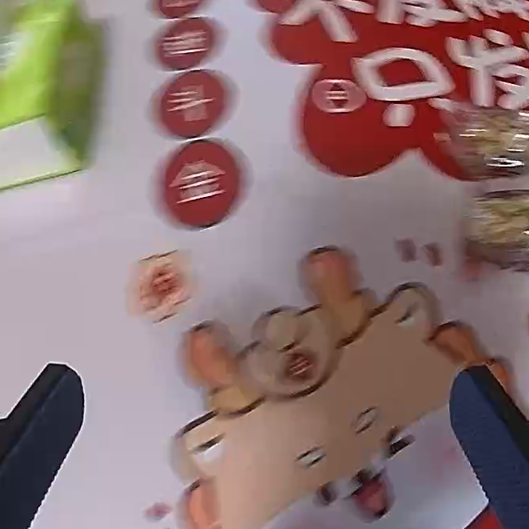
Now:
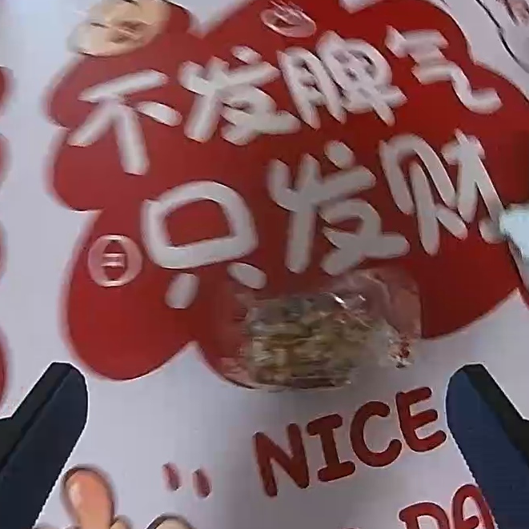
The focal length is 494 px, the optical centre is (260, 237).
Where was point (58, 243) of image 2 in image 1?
[282, 87]
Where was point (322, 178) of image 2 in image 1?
[490, 50]
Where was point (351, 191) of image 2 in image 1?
[512, 60]
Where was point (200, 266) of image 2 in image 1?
[410, 99]
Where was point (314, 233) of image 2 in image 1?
[491, 83]
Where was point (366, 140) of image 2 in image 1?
[514, 30]
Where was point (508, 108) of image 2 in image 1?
out of view
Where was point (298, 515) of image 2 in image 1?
[514, 283]
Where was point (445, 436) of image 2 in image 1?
out of view
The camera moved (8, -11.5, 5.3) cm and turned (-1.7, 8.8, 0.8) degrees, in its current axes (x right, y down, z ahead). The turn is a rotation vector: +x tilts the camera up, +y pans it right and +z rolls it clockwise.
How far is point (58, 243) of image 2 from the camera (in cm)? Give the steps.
In image 1: (282, 87)
Lens distortion: too large to triangulate
Depth by eye ~ 26.3 cm
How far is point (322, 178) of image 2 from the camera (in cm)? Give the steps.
In image 1: (490, 50)
Lens distortion: too large to triangulate
Depth by eye ~ 27.9 cm
